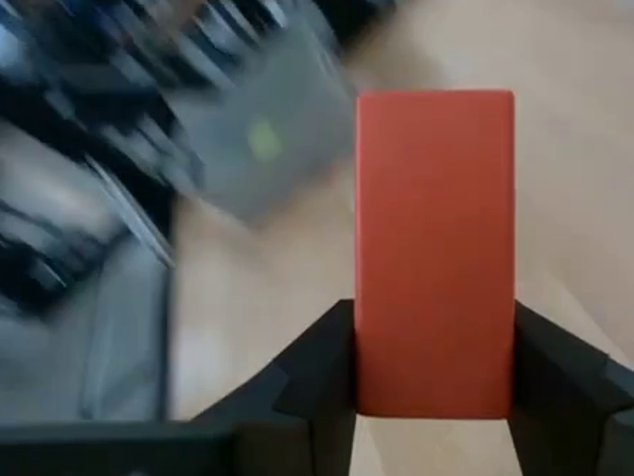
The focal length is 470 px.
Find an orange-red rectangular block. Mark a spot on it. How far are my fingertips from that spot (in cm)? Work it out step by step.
Where the fingertips would meet: pixel (429, 316), depth ≈ 10.9 cm
Orange-red rectangular block: pixel (435, 134), depth ≈ 8.6 cm
Forward = object depth − fingertip depth = 8.6 − 10.9 = -2.3 cm
Right of the fingertips ≈ -0.1 cm
Down from the fingertips ≈ -3.7 cm
Total distance = √(forward² + right² + down²) = √((-2.3)² + (-0.1)² + (-3.7)²) = 4.4 cm
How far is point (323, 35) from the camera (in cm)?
57.8
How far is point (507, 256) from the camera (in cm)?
8.5
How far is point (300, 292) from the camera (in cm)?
38.4
